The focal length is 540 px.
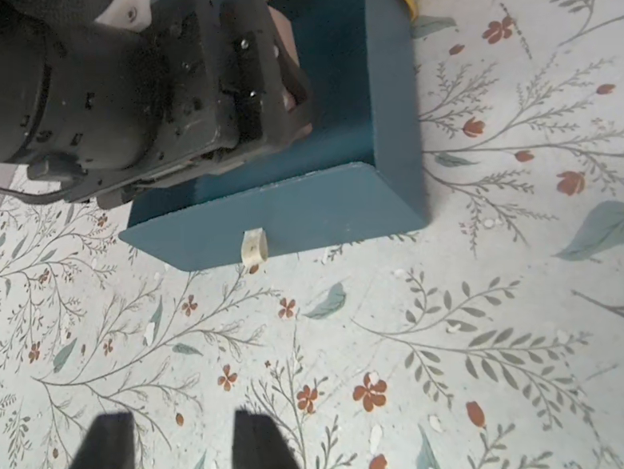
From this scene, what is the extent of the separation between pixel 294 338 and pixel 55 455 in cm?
22.0

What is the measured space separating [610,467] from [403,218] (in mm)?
119

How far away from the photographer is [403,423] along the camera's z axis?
0.282 meters

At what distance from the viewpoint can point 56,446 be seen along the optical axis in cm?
40.6

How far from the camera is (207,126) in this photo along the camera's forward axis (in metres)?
0.203

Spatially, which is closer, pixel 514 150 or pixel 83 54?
pixel 83 54

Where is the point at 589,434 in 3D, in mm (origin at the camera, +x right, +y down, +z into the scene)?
(98, 66, 246)

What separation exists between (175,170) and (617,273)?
0.185 metres

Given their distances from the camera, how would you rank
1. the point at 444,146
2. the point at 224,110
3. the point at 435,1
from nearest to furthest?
the point at 224,110
the point at 444,146
the point at 435,1

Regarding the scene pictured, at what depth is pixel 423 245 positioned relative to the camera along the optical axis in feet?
1.013

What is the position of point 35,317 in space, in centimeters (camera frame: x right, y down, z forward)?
(-26.9, 7.7, 49.5)

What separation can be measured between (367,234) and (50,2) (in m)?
0.216

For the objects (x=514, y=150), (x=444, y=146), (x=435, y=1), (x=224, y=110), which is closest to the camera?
(x=224, y=110)

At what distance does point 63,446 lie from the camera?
0.402 metres

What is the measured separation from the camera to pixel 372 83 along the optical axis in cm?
28.4

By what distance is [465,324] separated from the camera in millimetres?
284

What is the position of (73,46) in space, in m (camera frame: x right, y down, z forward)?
(-0.083, -0.062, 0.171)

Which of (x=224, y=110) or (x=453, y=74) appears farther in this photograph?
(x=453, y=74)

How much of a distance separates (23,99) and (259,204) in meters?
0.155

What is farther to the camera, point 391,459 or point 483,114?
point 483,114

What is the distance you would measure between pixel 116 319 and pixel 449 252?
263 mm

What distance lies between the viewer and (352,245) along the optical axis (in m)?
0.331

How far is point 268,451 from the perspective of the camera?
0.088m
